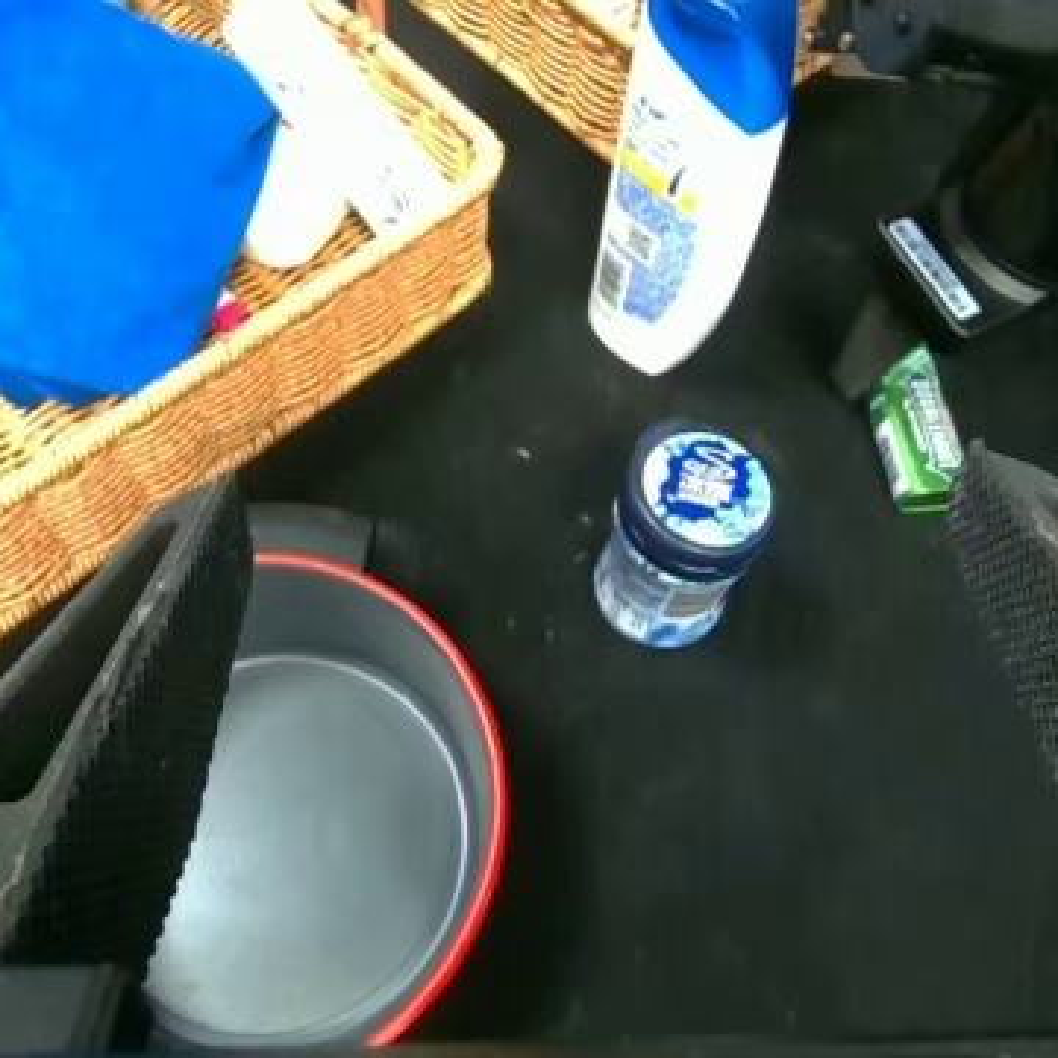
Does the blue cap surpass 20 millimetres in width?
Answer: Yes
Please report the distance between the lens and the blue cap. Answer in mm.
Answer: Somewhere near 286 millimetres.
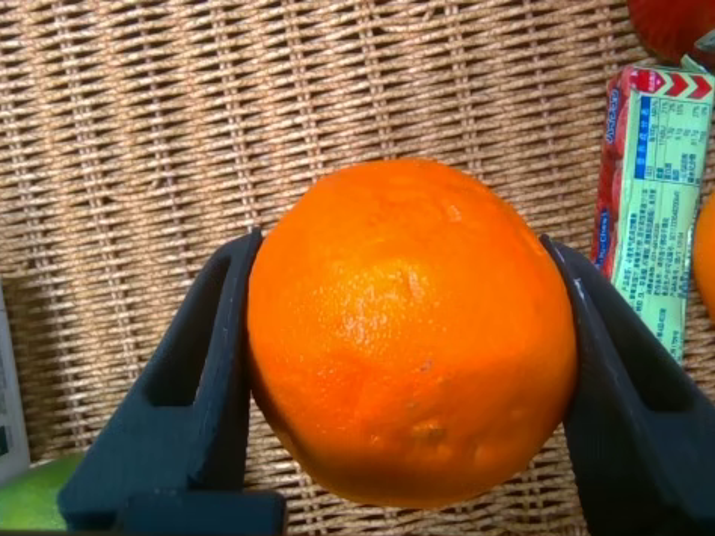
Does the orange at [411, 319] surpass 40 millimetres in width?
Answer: Yes
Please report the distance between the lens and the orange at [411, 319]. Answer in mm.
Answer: Somewhere near 76 millimetres.
